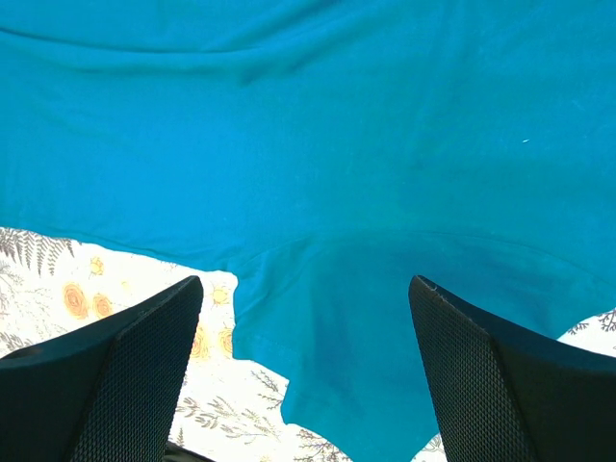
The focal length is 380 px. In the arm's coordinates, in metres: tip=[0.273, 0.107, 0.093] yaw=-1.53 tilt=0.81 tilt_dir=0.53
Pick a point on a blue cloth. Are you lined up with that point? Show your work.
Blue cloth: pixel (325, 151)
Spot straight below the gripper: (367, 246)
Gap right in the image ≈ -0.027 m
Gap up in the image ≈ 0.055 m
Image right, in the arm's axes = (cos(yaw), sin(yaw)) = (cos(-1.53), sin(-1.53)) = (0.041, -0.999)
Image up, in the arm's axes = (-sin(yaw), cos(yaw)) = (0.999, 0.041)
Move = gap right × image right + gap up × image up = -0.027 × (0.041, -0.999) + 0.055 × (0.999, 0.041) = (0.054, 0.029) m
Target = tip + move = (0.273, 0.107) + (0.054, 0.029) = (0.327, 0.136) m
Length of the move = √(0.054² + 0.029²) = 0.061 m
Lined up (within 0.02 m)? 0.061 ≥ 0.02, so no
